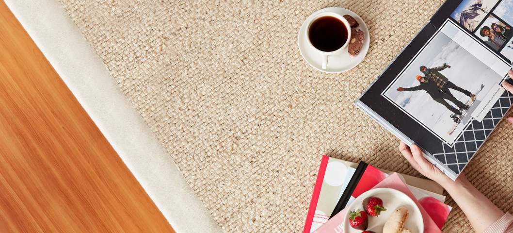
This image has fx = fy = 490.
What would you say the width of the white coffee cup seen at (332, 52) is?
(A) 89 mm (B) 315 mm (C) 168 mm
Answer: A
How wide should I open the fingers to get around the white saucer seen at (333, 60)?
(A) 145 mm (B) 273 mm (C) 514 mm
Answer: A
